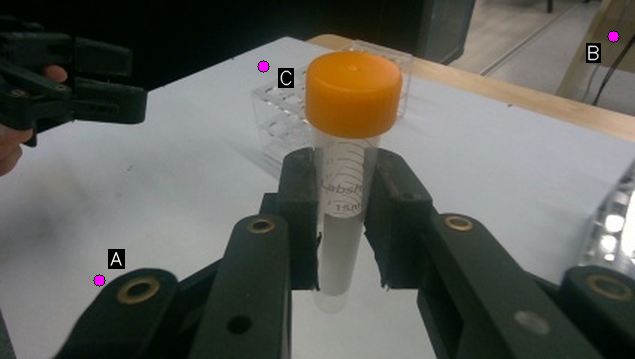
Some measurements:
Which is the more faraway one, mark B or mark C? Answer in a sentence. It's mark B.
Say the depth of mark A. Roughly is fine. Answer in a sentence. I'd say 25 cm.
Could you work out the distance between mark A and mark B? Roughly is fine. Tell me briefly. Roughly 162 cm.
